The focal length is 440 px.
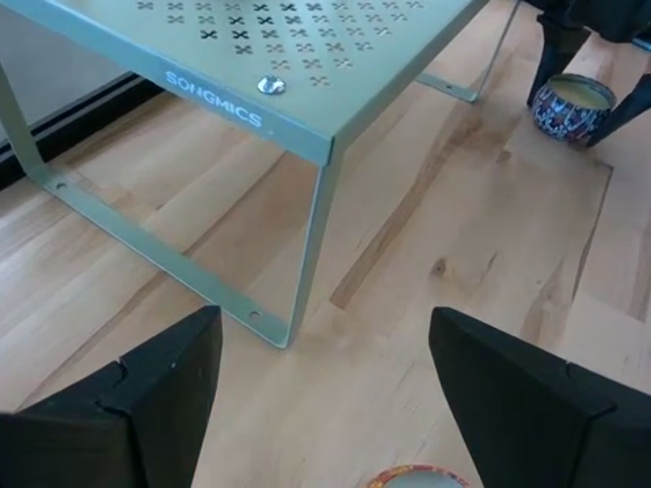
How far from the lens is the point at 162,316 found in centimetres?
24.9

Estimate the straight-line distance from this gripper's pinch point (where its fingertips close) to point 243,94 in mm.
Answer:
77

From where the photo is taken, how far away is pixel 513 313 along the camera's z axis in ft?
0.947

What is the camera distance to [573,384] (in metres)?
0.070

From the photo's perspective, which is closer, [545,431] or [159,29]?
[545,431]

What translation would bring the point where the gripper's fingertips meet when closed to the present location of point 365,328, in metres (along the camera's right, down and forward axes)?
(0.023, 0.031, 0.156)

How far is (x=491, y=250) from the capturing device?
0.319 meters

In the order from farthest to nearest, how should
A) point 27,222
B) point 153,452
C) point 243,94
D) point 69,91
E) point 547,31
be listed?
point 547,31 → point 69,91 → point 27,222 → point 243,94 → point 153,452

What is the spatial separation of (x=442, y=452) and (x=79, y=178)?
29.3cm

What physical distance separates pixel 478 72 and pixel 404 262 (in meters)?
0.274

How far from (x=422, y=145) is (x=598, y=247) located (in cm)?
15.2

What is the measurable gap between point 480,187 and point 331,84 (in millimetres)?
243

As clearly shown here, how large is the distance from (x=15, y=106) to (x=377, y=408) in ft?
0.933

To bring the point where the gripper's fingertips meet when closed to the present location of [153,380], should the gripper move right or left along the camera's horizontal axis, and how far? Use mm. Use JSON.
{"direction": "left", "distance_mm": 27}

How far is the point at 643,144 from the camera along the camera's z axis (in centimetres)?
42.6

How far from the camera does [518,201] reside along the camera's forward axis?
13.94 inches

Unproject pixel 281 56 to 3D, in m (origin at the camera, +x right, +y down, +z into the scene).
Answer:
(-0.016, -0.066, 0.154)

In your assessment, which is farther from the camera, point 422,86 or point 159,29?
point 422,86

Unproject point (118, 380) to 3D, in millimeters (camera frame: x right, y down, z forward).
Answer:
(-32, 21, 65)

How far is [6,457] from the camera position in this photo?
35 mm

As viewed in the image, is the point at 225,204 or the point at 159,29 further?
the point at 225,204

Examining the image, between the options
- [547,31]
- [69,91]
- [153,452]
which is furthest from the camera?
[547,31]

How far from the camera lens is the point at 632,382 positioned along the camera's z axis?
0.889 feet

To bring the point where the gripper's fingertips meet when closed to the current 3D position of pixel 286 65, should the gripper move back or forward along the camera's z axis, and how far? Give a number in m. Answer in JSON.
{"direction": "forward", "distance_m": 0.041}

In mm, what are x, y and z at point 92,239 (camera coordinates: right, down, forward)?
(-151, -3, 273)

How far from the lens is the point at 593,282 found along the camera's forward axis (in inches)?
12.36

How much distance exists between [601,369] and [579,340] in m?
0.019
